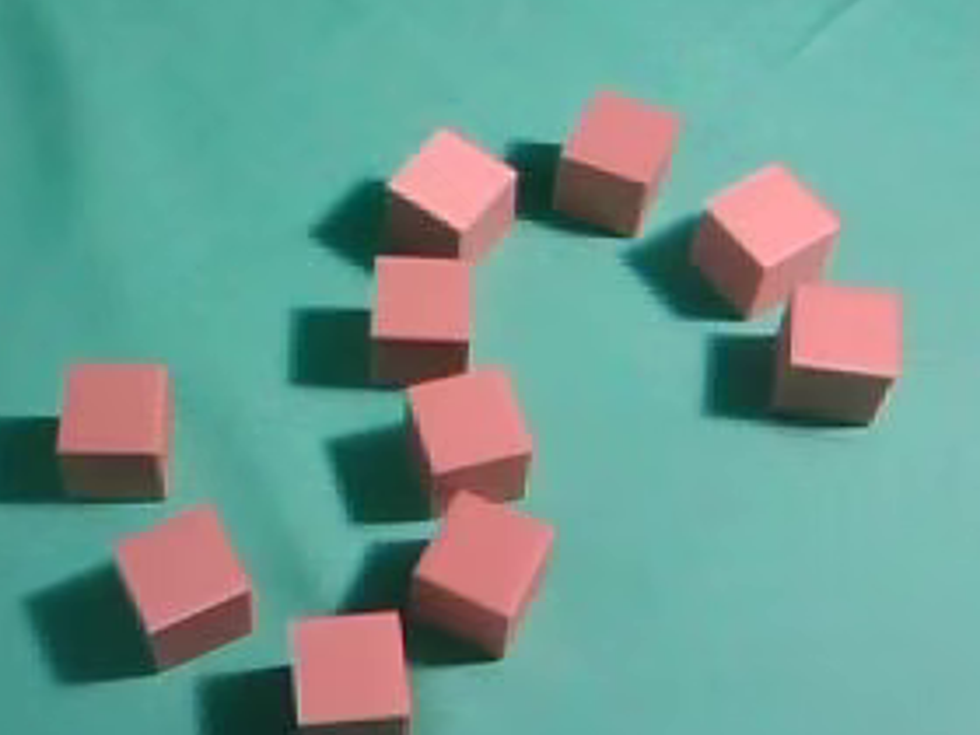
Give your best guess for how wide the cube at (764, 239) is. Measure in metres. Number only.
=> 0.041
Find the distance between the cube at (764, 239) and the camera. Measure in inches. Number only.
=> 21.2
